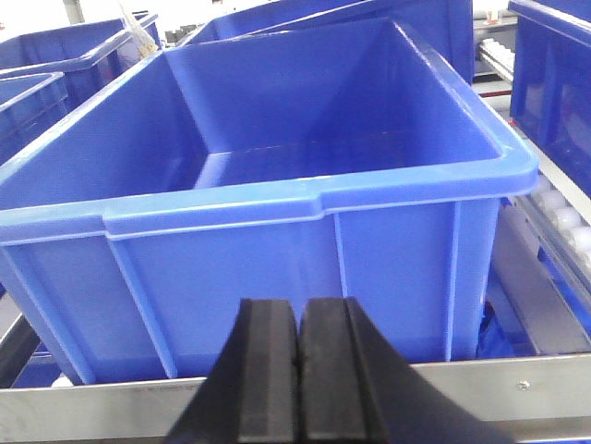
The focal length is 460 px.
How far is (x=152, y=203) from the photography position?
25.9 centimetres

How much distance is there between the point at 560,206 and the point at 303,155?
341 millimetres

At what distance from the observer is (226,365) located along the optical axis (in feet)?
0.284

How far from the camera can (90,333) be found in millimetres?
330

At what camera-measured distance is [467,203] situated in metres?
0.255

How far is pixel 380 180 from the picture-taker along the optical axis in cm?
24.8

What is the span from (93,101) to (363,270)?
341 mm

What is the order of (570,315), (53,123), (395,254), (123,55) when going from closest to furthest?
(395,254) < (570,315) < (53,123) < (123,55)

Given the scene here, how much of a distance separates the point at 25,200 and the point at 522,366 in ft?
1.233

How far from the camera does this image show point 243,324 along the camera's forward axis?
0.327 ft

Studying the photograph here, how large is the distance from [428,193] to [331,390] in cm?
18.0

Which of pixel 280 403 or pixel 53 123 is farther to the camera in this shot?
pixel 53 123

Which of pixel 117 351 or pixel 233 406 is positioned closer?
pixel 233 406

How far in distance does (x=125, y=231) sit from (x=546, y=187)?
18.96 inches

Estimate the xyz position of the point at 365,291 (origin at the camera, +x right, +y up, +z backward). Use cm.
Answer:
(4.5, -5.5, -29.6)

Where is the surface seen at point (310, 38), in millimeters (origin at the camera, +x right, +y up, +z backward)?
(22, 239, -650)

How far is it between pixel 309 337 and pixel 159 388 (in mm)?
290

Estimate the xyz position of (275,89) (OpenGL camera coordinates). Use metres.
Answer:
(-0.030, 0.177, -0.686)

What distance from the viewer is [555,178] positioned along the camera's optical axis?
1.805ft

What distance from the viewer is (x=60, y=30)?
3.276 feet

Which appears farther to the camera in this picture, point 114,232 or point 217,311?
point 217,311

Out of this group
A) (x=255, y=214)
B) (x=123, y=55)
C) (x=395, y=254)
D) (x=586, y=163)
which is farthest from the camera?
(x=123, y=55)

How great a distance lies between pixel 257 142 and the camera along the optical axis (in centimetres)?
72.6
